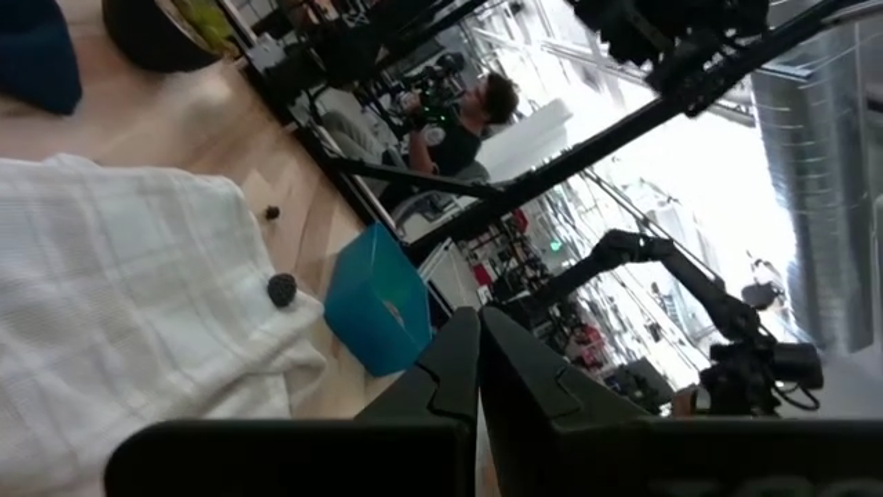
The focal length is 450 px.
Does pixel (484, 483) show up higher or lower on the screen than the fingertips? lower
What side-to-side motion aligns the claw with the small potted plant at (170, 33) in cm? 25.4 cm left
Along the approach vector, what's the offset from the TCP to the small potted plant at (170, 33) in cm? 33.7 cm
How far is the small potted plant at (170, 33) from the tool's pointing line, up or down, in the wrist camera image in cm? 10.4 cm up
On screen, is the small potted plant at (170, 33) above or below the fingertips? above
